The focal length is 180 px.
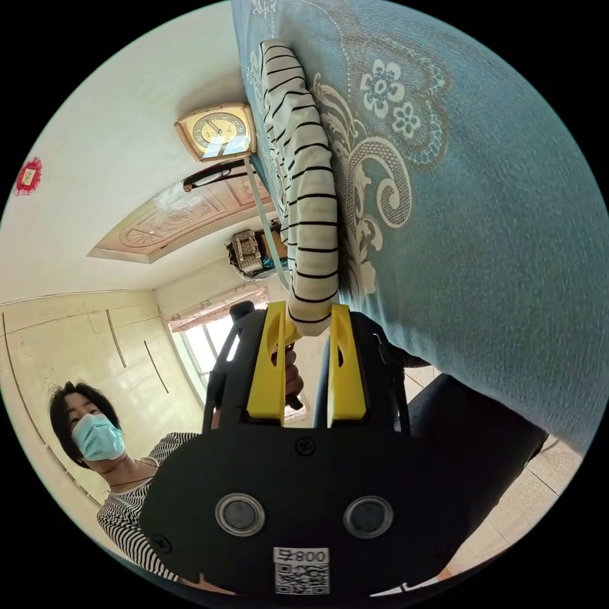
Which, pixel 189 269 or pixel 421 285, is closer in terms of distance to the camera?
pixel 421 285

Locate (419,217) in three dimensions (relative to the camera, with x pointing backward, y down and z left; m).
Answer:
(-0.061, -0.039, -0.048)

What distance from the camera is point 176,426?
222.2 cm

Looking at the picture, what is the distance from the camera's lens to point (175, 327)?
283.3 centimetres

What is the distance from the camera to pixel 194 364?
3284 millimetres

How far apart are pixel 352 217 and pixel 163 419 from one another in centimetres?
362.2

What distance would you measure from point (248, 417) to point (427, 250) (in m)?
0.099

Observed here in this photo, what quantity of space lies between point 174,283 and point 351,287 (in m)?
3.621

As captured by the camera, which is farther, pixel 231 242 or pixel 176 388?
pixel 176 388

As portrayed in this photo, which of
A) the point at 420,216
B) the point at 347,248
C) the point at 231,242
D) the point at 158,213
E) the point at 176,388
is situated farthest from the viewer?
the point at 176,388

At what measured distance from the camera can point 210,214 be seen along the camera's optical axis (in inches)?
59.95

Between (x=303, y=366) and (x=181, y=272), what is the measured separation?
2812 mm

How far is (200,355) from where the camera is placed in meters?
3.291

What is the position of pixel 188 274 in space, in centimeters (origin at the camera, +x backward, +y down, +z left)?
(-275.1, -62.1, 214.7)

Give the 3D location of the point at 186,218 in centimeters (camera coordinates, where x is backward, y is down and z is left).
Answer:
(-136.9, -88.3, 118.4)

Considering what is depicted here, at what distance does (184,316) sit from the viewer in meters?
2.814

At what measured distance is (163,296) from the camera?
2.767m

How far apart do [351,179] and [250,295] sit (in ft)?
9.613

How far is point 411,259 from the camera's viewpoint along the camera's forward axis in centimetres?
7.6

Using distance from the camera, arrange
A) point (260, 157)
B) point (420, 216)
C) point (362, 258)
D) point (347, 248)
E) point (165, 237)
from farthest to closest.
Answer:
point (165, 237), point (260, 157), point (347, 248), point (362, 258), point (420, 216)

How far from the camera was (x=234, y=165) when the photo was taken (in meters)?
0.857

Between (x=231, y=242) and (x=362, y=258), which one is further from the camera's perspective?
(x=231, y=242)

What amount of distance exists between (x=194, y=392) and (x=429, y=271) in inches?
169.94
